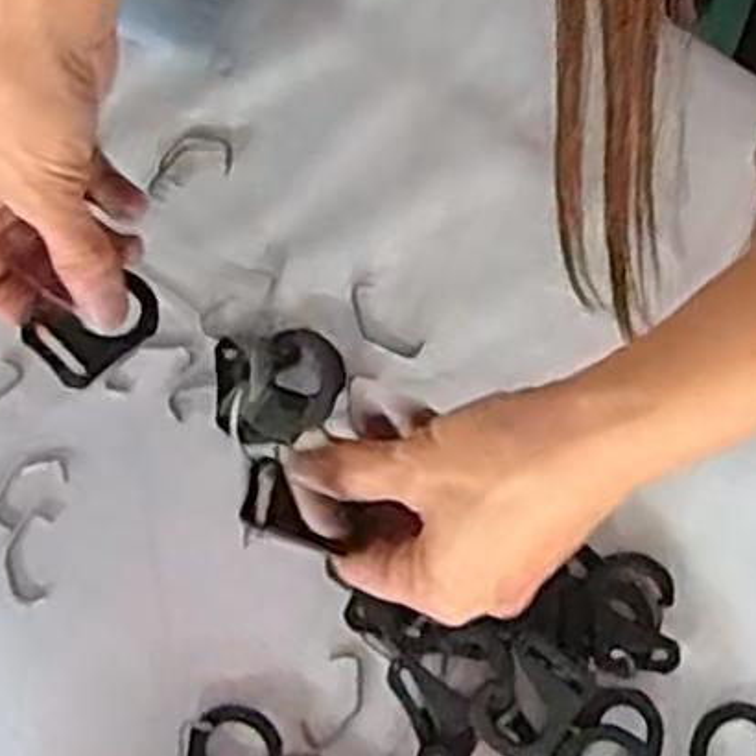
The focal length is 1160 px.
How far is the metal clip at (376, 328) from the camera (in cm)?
47.4
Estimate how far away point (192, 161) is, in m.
0.49
